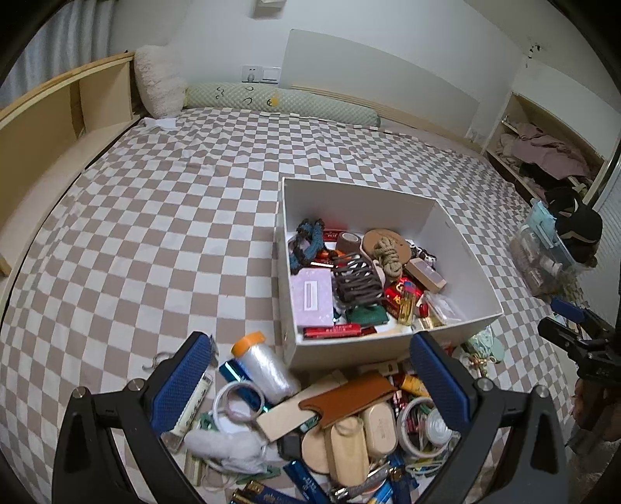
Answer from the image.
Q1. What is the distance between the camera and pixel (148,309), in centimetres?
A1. 27.8 centimetres

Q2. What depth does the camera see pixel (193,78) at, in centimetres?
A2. 74.8 centimetres

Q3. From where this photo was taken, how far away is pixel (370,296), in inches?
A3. 13.1 inches

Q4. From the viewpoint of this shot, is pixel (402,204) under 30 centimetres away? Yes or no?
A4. No

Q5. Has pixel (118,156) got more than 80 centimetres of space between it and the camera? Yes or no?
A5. No

